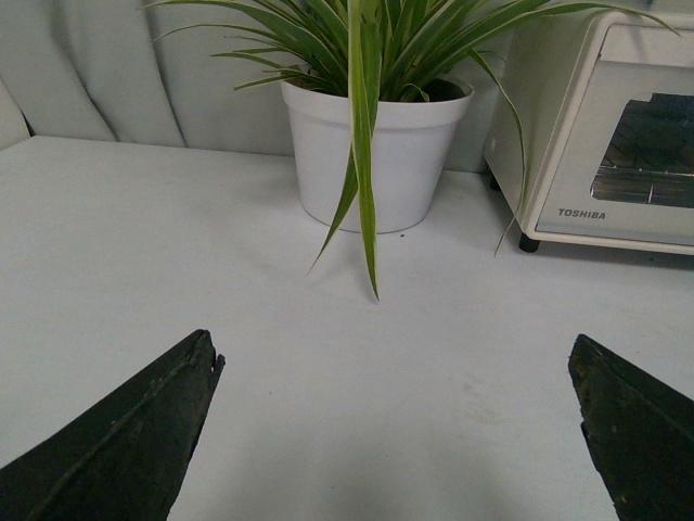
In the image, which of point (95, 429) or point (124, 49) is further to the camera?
point (124, 49)

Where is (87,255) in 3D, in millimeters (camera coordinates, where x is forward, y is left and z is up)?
(368, 222, 10)

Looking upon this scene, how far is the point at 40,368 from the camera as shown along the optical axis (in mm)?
263

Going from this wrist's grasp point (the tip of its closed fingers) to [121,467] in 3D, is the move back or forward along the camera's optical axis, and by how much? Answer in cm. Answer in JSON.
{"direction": "back", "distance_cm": 3.6}

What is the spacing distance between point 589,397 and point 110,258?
37.5cm

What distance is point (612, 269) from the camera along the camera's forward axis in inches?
15.70

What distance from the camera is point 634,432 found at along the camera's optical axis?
78 millimetres

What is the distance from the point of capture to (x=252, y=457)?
222 millimetres

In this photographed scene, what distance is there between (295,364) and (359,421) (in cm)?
5.8

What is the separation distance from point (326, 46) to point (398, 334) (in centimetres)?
22.9

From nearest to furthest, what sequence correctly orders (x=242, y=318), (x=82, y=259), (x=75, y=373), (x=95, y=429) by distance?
(x=95, y=429) → (x=75, y=373) → (x=242, y=318) → (x=82, y=259)

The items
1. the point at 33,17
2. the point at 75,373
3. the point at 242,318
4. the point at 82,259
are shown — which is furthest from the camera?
the point at 33,17

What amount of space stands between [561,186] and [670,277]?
0.152 metres

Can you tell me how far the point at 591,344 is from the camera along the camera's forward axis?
92 millimetres

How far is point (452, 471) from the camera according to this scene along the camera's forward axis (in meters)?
0.223

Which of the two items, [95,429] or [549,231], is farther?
[549,231]

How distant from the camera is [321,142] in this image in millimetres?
371

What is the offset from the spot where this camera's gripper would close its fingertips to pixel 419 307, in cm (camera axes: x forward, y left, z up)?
(23.3, -4.6, -1.3)

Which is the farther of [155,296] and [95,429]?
[155,296]

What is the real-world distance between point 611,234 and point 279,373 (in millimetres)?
305

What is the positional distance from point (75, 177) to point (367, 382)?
1.412 ft

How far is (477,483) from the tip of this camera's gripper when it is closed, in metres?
0.158

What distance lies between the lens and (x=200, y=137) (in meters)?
0.574

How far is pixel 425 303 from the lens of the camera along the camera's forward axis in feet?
1.115

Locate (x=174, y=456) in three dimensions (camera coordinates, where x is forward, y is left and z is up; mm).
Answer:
(82, 33, -36)

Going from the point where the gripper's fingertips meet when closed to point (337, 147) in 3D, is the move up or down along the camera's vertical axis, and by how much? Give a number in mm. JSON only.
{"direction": "up", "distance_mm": 119}

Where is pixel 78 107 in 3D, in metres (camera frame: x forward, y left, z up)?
(0.554, 0.347, 0.205)
